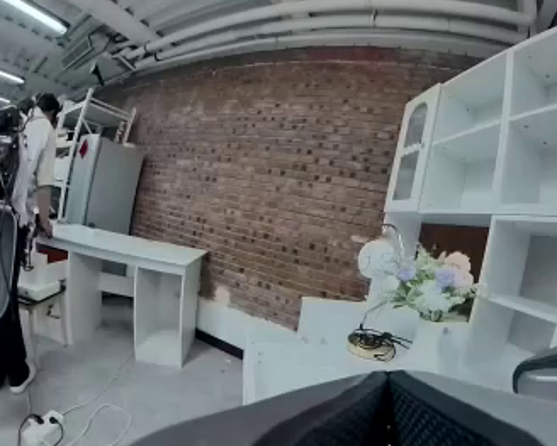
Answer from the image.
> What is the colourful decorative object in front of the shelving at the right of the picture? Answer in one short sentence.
It is a bunch of flowers.
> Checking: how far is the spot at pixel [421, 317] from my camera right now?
The camera is 0.450 m from the spot at pixel [421, 317].
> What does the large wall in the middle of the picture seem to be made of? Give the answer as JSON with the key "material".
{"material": "brick"}
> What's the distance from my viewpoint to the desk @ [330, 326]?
The desk @ [330, 326] sits about 0.905 m away.
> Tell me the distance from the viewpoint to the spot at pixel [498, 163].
It's 0.602 m away.
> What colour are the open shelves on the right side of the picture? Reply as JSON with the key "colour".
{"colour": "white"}
